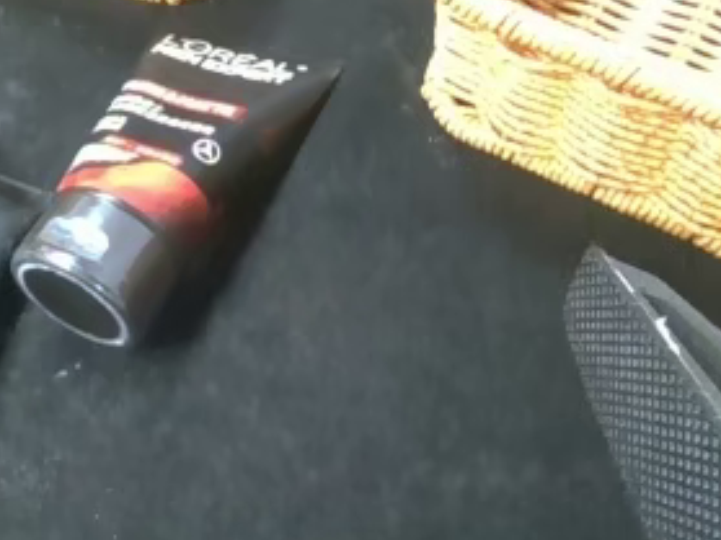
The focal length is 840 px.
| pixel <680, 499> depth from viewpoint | 9.9 cm |
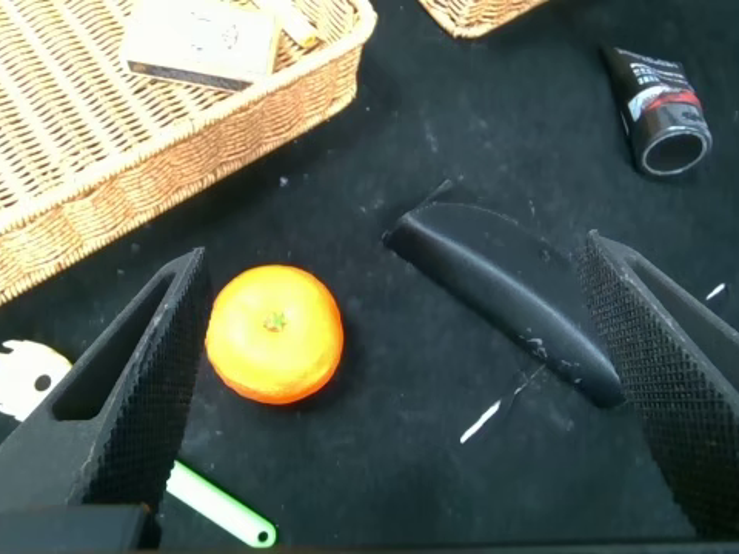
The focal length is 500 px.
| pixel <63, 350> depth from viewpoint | 27.5 cm |
